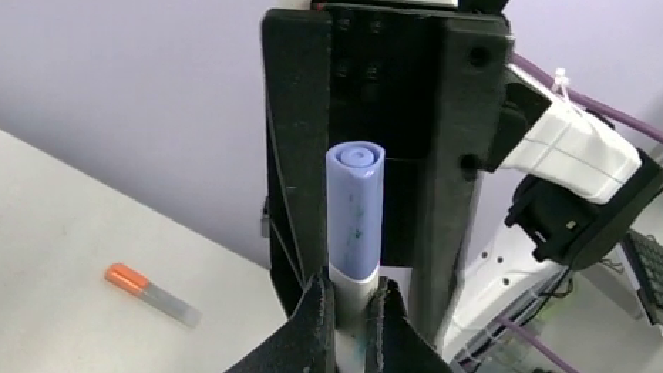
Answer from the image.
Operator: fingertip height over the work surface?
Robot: 404 millimeters
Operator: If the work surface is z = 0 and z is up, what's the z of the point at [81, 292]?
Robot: 0 millimeters
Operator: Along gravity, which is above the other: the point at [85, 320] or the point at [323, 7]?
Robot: the point at [323, 7]
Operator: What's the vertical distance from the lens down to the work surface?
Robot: 480 millimeters
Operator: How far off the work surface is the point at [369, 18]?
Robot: 454 millimeters
